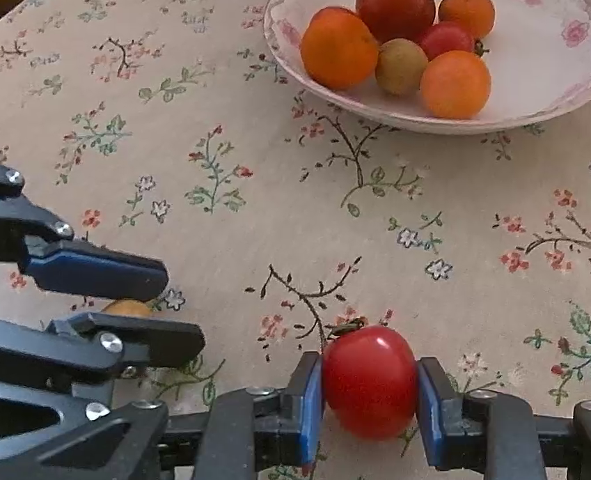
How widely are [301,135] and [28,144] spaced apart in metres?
0.159

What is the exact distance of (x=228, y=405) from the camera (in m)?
0.094

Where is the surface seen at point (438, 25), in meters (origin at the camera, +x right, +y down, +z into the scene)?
(0.070, -0.109, 0.240)

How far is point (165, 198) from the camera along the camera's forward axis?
235 mm

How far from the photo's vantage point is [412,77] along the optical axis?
0.230m

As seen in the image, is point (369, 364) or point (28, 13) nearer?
point (369, 364)

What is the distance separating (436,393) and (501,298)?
0.092 meters

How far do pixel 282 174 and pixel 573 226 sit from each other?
0.433ft

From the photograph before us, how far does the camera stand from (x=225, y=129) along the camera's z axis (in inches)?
10.11

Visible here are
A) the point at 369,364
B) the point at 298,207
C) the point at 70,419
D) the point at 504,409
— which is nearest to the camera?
the point at 504,409

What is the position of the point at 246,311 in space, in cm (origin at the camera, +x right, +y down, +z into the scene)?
(-1.9, 2.7, 19.8)

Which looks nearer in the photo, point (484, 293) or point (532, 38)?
point (484, 293)

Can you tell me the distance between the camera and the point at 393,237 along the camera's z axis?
0.687 feet

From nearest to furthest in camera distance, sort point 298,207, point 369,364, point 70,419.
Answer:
point 70,419 < point 369,364 < point 298,207

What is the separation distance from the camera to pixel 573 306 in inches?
7.03

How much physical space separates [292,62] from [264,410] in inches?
7.06

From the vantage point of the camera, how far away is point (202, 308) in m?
0.201

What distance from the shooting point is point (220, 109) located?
26.6 cm

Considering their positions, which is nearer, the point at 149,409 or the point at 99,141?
the point at 149,409

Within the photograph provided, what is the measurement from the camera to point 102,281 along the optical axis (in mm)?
174

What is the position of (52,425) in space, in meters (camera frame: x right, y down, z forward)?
(-0.057, 0.042, 0.106)

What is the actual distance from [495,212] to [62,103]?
250mm

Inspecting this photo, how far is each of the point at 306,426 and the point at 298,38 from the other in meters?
0.217
